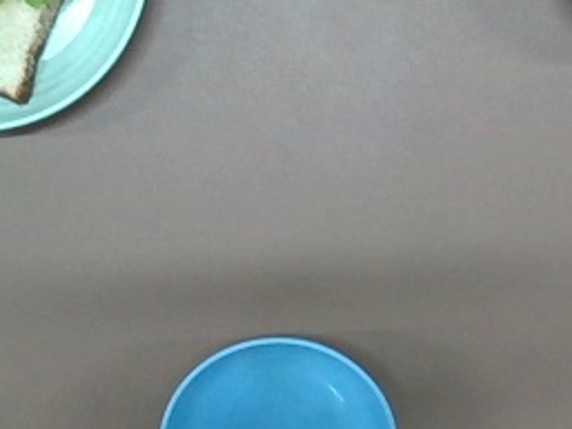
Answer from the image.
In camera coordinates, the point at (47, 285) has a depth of 20.8 inches.
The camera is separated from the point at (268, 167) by 20.5 inches.
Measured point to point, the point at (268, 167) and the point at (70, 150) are 4.5 inches apart.
